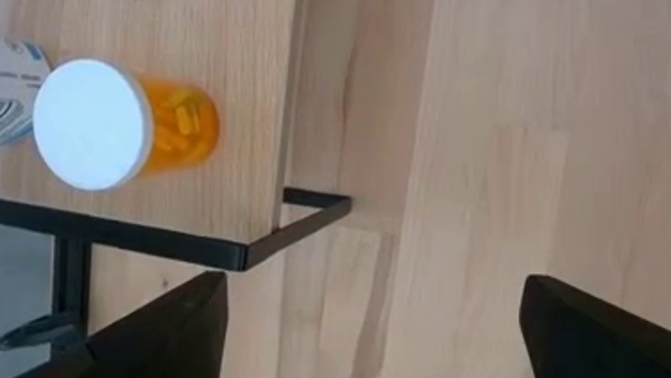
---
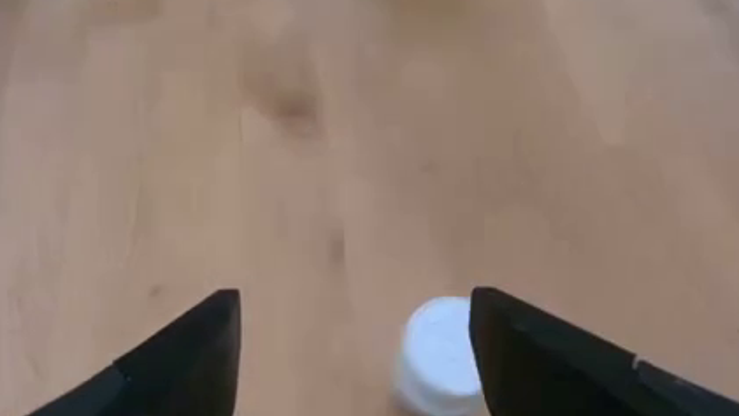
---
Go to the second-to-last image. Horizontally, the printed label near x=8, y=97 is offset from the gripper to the left.
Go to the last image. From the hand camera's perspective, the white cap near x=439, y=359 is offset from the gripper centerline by 4.6 cm down.
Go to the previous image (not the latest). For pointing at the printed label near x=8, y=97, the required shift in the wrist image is up.
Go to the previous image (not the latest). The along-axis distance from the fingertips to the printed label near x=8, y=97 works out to 15.5 cm.
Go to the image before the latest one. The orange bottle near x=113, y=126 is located 13.2 cm from the end effector's fingertips.
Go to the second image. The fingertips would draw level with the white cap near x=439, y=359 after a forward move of 5.4 cm.
